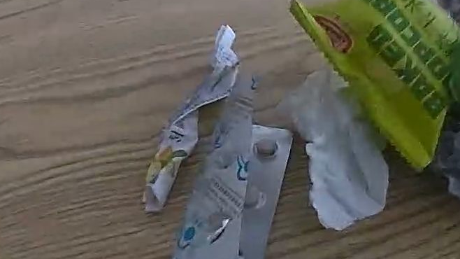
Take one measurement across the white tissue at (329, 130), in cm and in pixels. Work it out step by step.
Physical size ~ 6.1 cm
Opposite edges: (310, 74), (361, 219)
Size in pixels = sqrt((361 - 310)**2 + (219 - 74)**2) = 154 px
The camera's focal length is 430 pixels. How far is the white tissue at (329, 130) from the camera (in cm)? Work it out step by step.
Distance = focal length * physical size / size in pixels = 430 * 6.1 / 154 = 17.0 cm
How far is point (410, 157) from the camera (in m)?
0.142
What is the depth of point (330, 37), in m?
0.153
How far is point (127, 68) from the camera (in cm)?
24.3
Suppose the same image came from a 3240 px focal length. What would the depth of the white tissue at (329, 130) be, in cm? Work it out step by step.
Distance = focal length * physical size / size in pixels = 3240 * 6.1 / 154 = 128.3 cm
